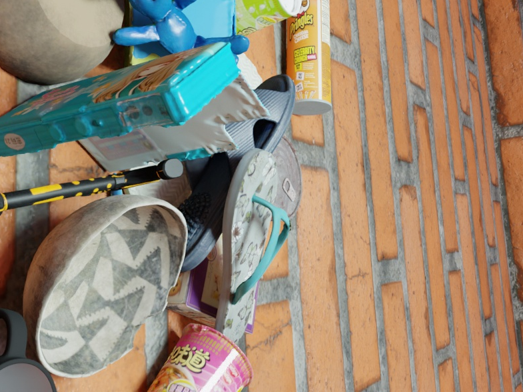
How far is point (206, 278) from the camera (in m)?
0.750
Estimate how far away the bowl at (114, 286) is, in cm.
56.4
